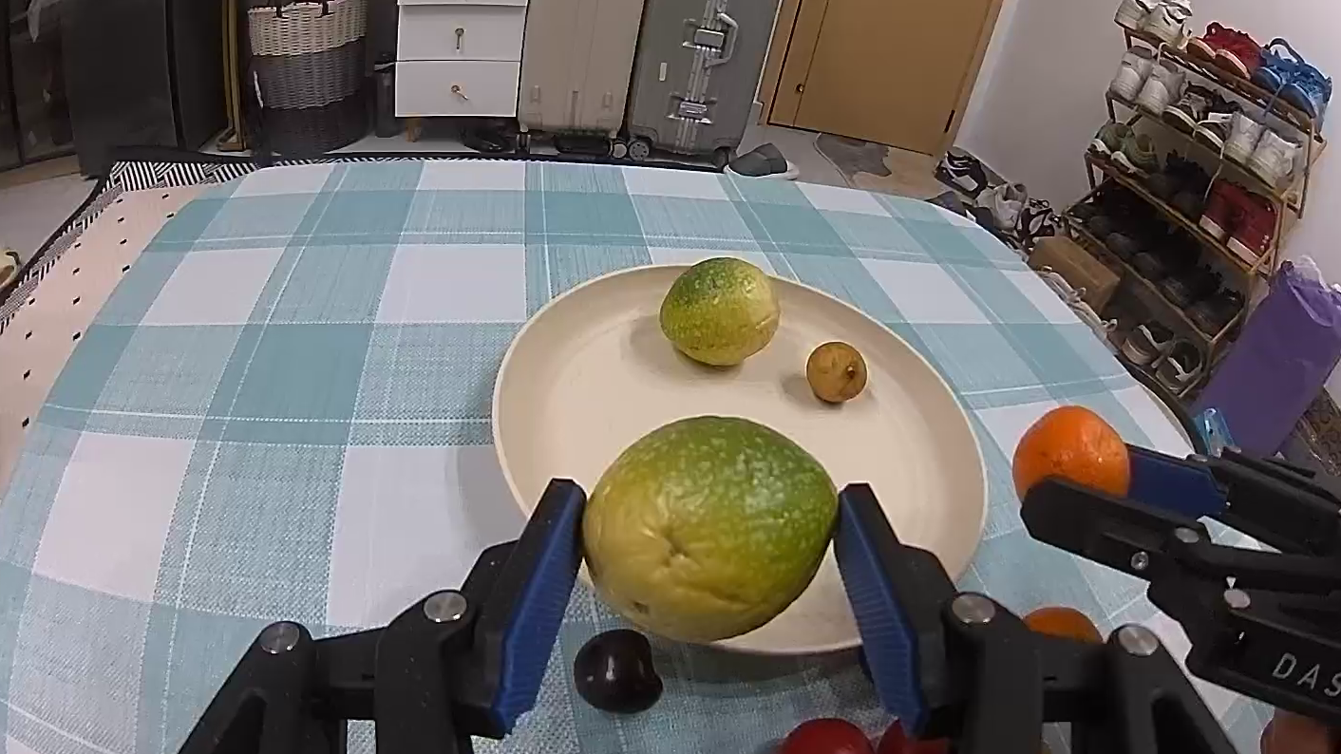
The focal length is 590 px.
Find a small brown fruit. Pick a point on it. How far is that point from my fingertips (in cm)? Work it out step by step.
Where the fingertips would meet: pixel (707, 495), depth: about 13.1 cm
Small brown fruit: pixel (837, 372), depth: about 27.1 cm
Forward = object depth - fingertip depth = 27.1 - 13.1 = 14.0 cm
Right of the fingertips: about 6.1 cm
Down from the fingertips: about -2.1 cm
Total distance = sqrt(forward^2 + right^2 + down^2) = sqrt(14.0^2 + 6.1^2 + (-2.1)^2) = 15.4 cm
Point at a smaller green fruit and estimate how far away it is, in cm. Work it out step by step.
Pixel: (721, 311)
Edges: (692, 361), (750, 263)
Size in the image = sqrt((750 - 692)^2 + (361 - 263)^2) = 114 px
True size: about 5.3 cm
Distance from the camera = focal length * true size / size in the image = 590 * 5.3 / 114 = 27.4 cm
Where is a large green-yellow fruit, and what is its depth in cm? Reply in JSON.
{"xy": [711, 541], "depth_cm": 9.9}
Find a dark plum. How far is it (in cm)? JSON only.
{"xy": [616, 671], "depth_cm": 15.0}
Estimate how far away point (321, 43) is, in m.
1.175
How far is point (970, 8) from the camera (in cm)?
203.1
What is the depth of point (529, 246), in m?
0.343
